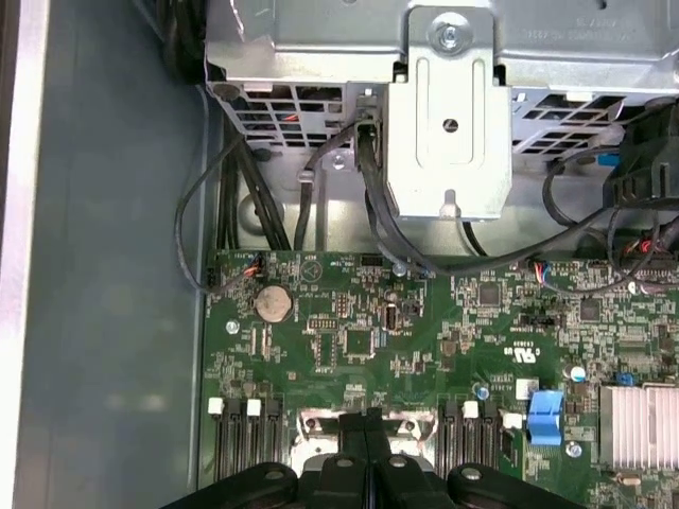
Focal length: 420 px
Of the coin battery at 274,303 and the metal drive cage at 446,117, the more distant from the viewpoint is the coin battery.
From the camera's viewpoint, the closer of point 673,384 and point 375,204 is point 375,204.
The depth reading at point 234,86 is 17 cm.
